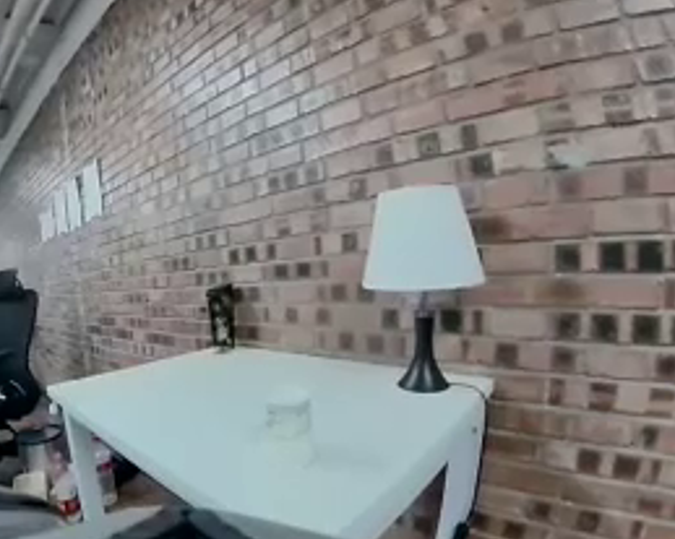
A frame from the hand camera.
Need the closer of the surface at <53, 134> and the surface at <428, 45> to the camera.
Answer: surface at <428, 45>
Could you work out the distance between the surface at <428, 45> and the surface at <1, 350>? [cm] Digits only.
Answer: 233.6
Say how far the surface at <400, 318> is from the surface at <53, 134>. [cm] Digits only.
Answer: 254.5
